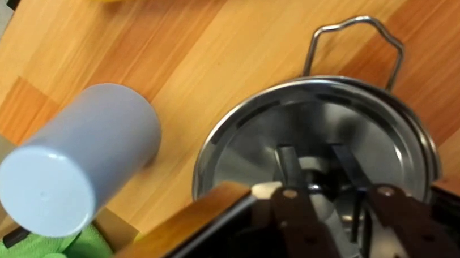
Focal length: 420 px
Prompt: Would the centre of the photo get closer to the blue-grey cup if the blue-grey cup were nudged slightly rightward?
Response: Yes.

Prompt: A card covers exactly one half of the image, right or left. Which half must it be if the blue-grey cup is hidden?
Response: Left.

